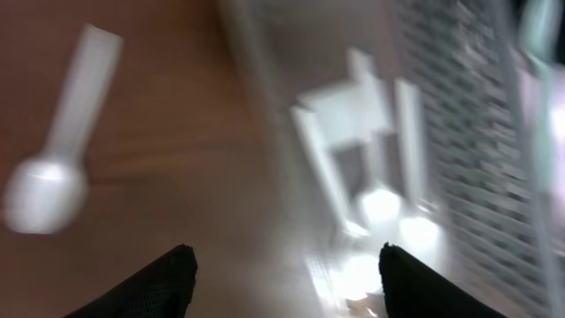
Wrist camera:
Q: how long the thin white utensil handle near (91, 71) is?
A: about 4.1 in
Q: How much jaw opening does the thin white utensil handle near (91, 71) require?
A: about 1.3 in
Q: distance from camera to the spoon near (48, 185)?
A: about 8.7 in
